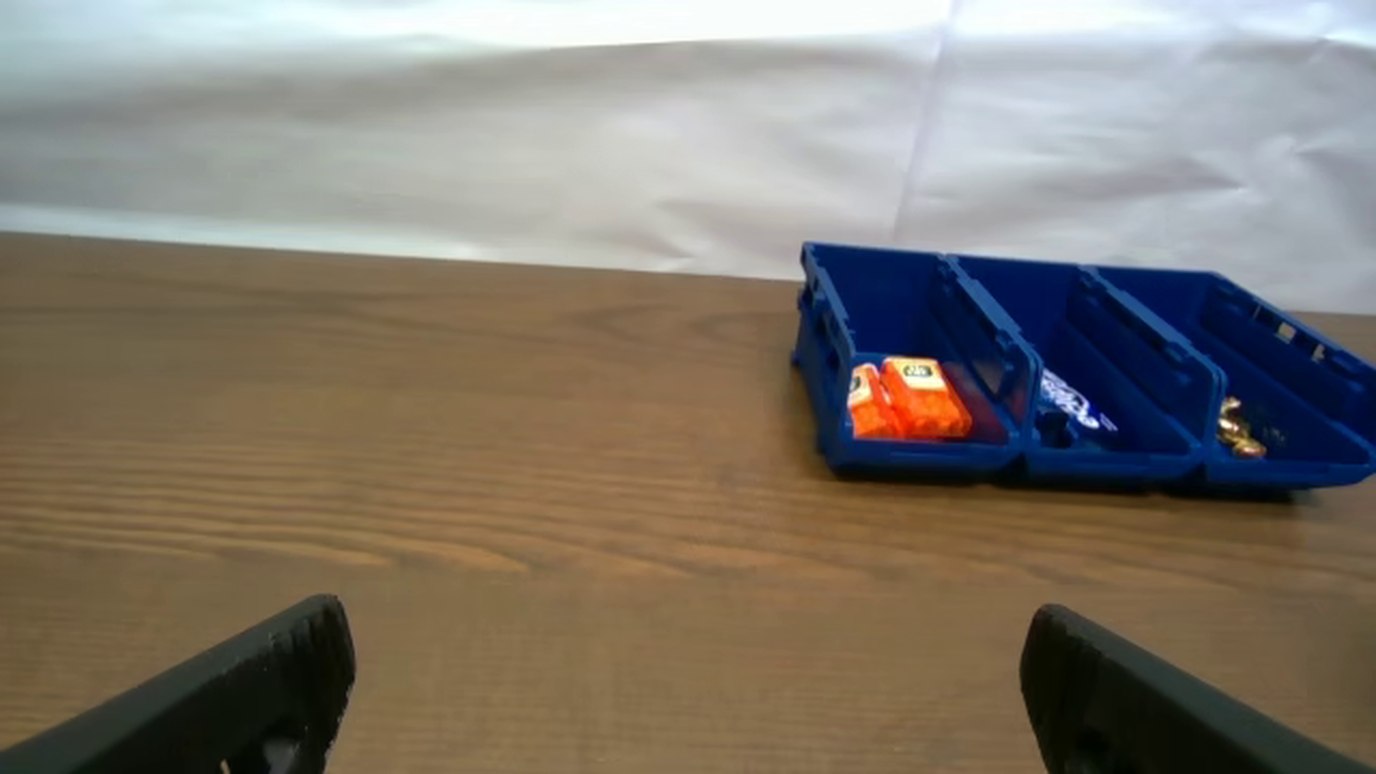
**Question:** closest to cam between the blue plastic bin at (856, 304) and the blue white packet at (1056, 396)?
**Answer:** blue white packet

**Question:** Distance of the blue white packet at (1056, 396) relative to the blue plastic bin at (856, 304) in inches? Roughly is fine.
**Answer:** 5

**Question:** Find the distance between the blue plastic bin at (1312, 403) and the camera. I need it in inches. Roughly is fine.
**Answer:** 16

